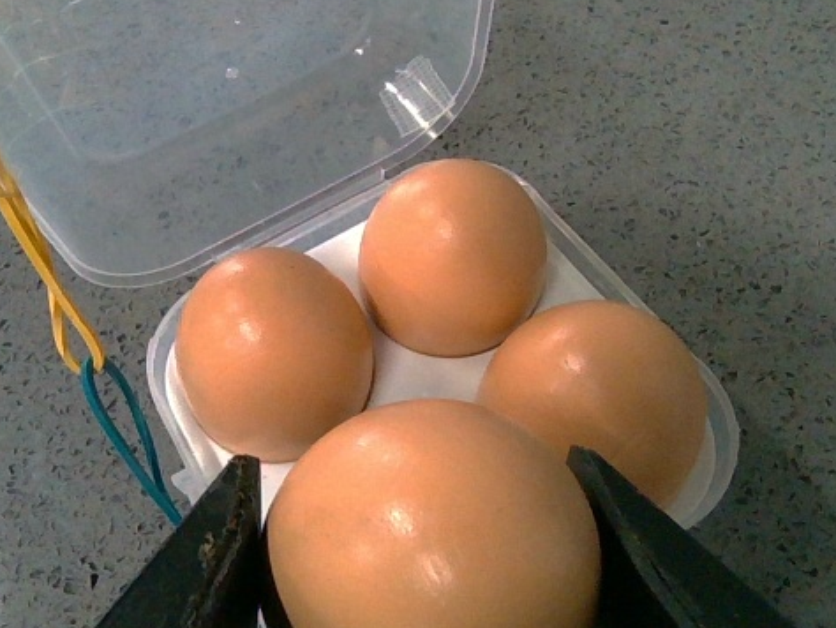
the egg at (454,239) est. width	39 millimeters.
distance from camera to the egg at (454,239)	138 millimeters.
